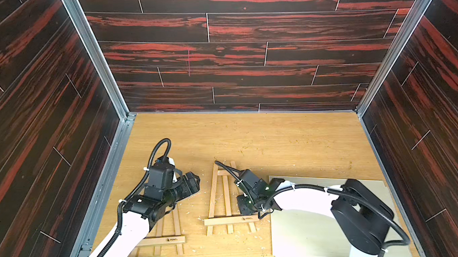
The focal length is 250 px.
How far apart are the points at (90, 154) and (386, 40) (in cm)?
123.8
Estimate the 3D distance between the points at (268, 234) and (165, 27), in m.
0.826
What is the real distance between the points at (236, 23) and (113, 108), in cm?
71.2
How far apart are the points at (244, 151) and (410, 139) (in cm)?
62.9
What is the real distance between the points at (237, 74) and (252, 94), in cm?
14.4
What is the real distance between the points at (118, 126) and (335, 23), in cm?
106.4
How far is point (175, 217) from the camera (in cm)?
87.3
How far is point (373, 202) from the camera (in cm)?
50.9
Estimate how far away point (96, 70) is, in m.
1.021
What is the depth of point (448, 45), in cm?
74.5
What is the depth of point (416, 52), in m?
0.873
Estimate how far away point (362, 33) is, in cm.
92.4
